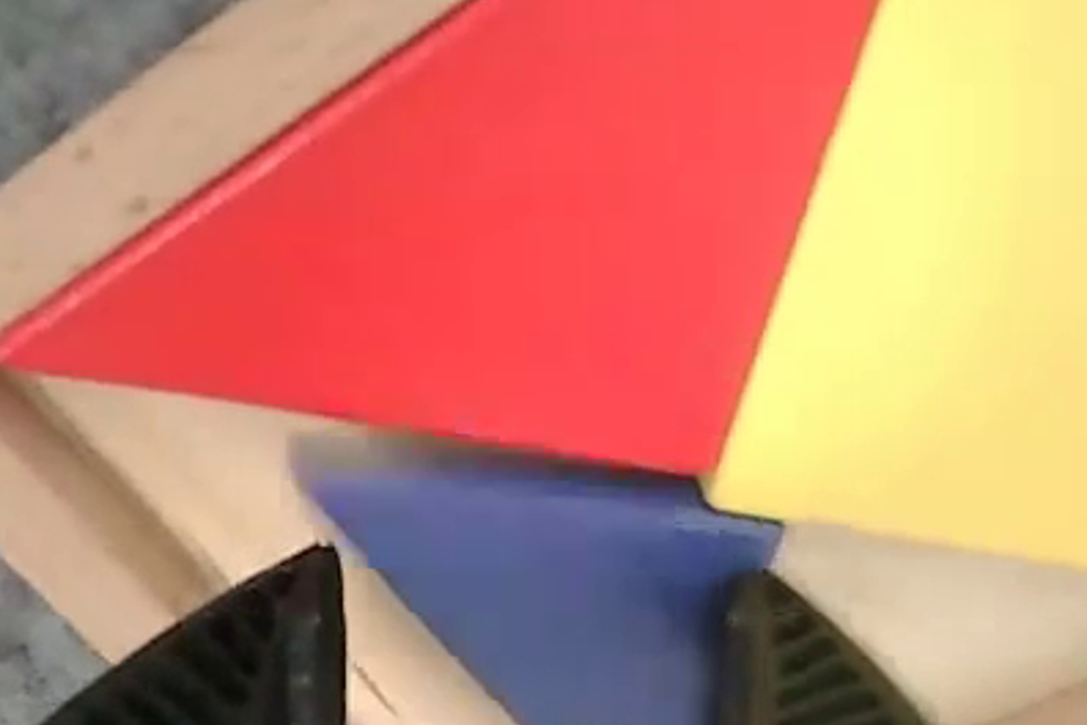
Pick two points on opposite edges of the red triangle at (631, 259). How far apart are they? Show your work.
True size ≈ 4.5 cm
Edge pixels: (456, 12), (734, 404)
Size in the image = √((734 − 456)² + (404 − 12)²) = 481 px
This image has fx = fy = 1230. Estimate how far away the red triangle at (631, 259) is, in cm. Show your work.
Depth = focal length × true size / size in the image = 1230 × 4.5 / 481 = 11.5 cm
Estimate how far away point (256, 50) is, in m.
0.103
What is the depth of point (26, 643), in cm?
14.0
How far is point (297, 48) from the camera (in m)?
0.103
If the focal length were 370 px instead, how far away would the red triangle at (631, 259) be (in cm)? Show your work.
Depth = focal length × true size / size in the image = 370 × 4.5 / 481 = 3.5 cm
